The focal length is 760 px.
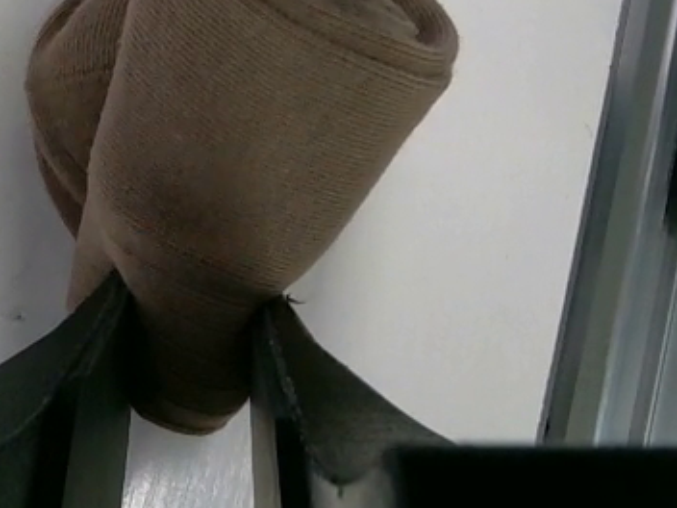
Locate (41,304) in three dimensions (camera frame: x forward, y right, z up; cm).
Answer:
(15.1, -6.2, -1.1)

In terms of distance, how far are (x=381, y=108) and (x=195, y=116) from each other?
0.096 feet

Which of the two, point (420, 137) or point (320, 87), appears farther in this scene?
point (420, 137)

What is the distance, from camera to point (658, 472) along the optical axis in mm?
36

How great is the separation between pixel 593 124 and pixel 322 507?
18.5 centimetres

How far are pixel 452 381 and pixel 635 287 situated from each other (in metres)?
0.06

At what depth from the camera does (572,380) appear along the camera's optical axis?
0.707 ft

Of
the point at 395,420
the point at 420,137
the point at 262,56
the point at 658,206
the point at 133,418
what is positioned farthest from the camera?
the point at 658,206

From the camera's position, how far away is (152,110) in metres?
0.12

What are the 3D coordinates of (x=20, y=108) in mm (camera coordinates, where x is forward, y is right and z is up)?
(146, -65, 30)

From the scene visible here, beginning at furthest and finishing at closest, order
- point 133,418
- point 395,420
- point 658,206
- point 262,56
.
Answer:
point 658,206 > point 133,418 > point 262,56 > point 395,420

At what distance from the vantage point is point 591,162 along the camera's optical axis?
213mm

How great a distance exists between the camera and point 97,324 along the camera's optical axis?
105 mm

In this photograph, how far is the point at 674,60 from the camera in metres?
0.22

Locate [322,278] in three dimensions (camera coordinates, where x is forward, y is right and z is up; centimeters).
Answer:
(18.0, -0.4, -0.5)

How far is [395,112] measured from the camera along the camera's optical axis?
4.76 inches

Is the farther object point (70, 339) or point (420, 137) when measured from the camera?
point (420, 137)

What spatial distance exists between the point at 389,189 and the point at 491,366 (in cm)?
5.5

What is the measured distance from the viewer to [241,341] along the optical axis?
13.0 centimetres

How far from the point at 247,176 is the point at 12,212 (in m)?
0.06

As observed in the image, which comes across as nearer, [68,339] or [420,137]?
[68,339]

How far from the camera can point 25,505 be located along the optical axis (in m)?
0.06

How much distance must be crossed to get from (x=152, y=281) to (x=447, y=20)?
0.219 feet
